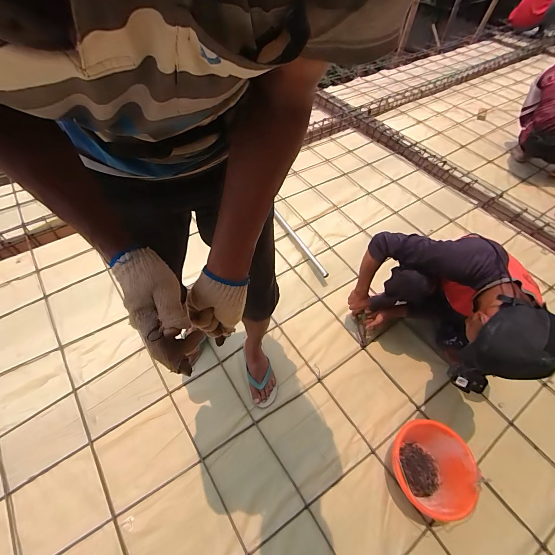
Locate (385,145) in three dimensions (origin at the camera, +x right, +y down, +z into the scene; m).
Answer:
(0.744, -0.909, 1.985)

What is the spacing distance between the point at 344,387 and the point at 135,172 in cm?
99.3

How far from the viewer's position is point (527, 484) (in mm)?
911

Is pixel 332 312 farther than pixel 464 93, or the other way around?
pixel 464 93

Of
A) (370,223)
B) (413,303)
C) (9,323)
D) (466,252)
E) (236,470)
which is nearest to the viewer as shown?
(466,252)

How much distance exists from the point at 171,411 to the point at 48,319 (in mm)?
683

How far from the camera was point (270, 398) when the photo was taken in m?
1.068

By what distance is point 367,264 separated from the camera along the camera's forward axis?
104.4 cm

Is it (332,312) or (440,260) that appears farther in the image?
(332,312)

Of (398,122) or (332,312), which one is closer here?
(332,312)

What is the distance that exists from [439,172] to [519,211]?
472mm

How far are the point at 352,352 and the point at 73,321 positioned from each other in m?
1.179

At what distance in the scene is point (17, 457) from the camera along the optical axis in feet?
2.976

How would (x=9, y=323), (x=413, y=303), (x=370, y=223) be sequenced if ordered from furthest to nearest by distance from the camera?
(x=370, y=223)
(x=9, y=323)
(x=413, y=303)

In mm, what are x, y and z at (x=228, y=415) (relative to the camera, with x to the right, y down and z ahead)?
(-176, 494, 1034)

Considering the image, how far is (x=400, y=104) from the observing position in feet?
7.105

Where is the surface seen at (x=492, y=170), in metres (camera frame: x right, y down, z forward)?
(1.333, -0.660, 1.784)

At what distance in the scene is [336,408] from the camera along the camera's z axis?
3.466 feet

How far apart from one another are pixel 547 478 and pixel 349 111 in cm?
221.4

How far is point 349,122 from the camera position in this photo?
2.087 metres

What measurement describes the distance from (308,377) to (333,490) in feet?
1.176

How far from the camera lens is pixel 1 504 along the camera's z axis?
82.8cm

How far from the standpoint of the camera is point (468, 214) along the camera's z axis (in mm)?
1582
